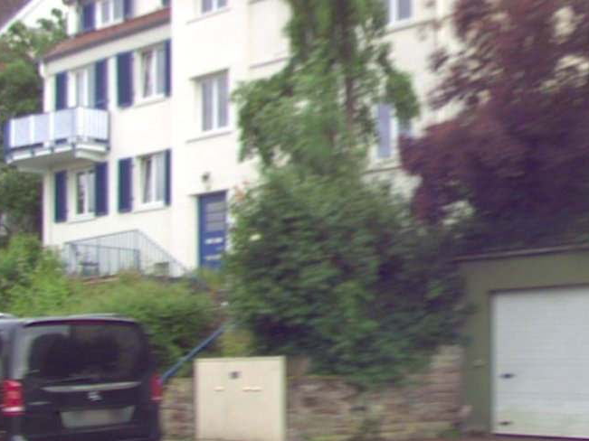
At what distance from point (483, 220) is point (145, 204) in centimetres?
1330

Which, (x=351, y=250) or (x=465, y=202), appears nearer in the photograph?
(x=351, y=250)

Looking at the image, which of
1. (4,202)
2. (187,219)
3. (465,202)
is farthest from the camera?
(4,202)

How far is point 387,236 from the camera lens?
15231mm

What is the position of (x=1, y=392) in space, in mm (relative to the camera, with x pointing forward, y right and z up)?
(9921, -3006, -1771)

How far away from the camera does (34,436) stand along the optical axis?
9.72m

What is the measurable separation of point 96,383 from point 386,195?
5863 millimetres

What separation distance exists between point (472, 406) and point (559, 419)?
1505mm

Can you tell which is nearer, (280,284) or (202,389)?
(280,284)

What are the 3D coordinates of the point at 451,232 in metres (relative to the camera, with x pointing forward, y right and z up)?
(15.12, 2.65, -0.17)

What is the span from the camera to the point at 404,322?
14241mm

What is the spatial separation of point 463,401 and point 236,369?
11.7 feet

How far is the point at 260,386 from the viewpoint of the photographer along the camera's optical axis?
1301 centimetres

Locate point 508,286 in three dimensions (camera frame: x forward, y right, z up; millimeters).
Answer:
(13686, 3288, -966)

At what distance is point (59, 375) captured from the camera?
33.0ft

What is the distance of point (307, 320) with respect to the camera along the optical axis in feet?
42.9

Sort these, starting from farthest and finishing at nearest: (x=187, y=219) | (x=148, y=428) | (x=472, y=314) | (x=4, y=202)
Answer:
1. (x=4, y=202)
2. (x=187, y=219)
3. (x=472, y=314)
4. (x=148, y=428)

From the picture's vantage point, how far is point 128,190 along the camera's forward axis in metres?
26.6

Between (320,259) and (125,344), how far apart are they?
337cm

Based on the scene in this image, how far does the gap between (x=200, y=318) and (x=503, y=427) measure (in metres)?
6.44

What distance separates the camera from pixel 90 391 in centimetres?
1025

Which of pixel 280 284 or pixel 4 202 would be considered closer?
pixel 280 284

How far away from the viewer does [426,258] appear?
1452cm
